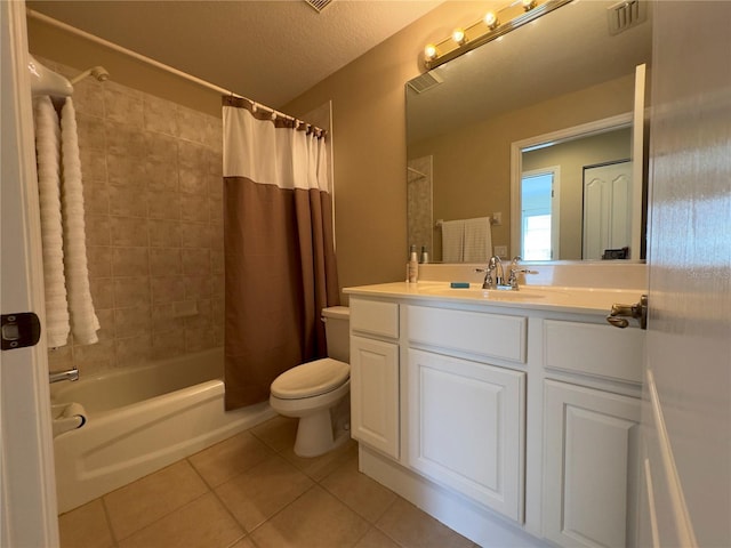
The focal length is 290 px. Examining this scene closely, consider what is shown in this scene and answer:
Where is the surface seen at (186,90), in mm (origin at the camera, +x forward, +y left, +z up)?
(2090, 1280, 1312)

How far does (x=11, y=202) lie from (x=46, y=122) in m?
0.67

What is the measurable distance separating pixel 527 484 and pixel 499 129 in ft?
4.73

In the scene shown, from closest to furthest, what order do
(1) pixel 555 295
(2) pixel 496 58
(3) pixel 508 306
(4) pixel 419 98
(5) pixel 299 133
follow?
(3) pixel 508 306 < (1) pixel 555 295 < (2) pixel 496 58 < (4) pixel 419 98 < (5) pixel 299 133

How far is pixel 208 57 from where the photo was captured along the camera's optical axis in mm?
1853

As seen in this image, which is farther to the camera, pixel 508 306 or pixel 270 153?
pixel 270 153

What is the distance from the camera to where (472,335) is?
980 mm

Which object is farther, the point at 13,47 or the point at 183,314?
the point at 183,314

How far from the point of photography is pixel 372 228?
1.92 metres

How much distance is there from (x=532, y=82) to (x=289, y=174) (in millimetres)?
1386

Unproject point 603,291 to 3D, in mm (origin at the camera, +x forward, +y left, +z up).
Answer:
(1140, -930, -69)

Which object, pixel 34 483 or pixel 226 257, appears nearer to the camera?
pixel 34 483

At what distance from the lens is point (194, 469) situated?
1.44 metres

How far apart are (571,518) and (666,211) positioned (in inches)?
36.1

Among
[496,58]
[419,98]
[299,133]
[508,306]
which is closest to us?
[508,306]

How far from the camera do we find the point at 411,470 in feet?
3.94

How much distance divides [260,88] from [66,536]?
8.60 feet

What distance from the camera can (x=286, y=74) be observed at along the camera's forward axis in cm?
204

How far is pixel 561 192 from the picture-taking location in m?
1.24

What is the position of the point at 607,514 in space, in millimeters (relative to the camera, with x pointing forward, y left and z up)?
(770, -637, -634)

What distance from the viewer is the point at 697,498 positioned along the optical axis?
226 millimetres

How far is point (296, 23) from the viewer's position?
5.33ft

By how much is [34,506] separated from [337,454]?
124 centimetres
